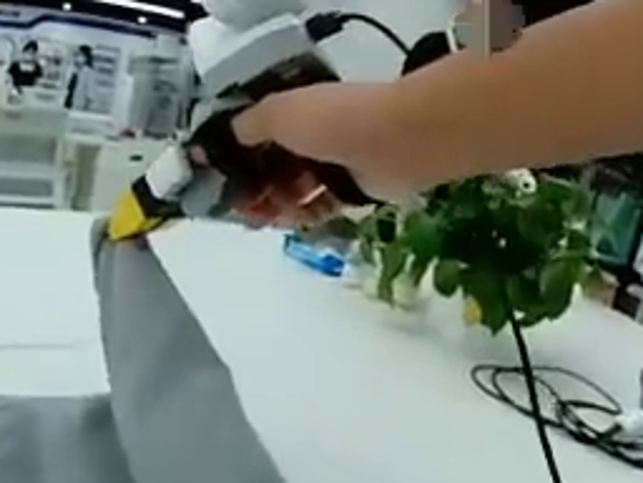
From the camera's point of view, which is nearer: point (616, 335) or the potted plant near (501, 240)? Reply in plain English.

In this photo, of point (616, 335) and the potted plant near (501, 240), the one closer to the camera is the potted plant near (501, 240).

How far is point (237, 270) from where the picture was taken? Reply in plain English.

Point (237, 270) appears at a camera distance of 91.9 centimetres.

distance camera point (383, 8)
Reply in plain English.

Along the camera's viewing axis, point (383, 8) is 336.9 centimetres out.

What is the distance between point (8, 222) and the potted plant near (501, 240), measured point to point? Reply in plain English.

Taking depth into account, point (8, 222) and the potted plant near (501, 240) are 84.3 centimetres apart.

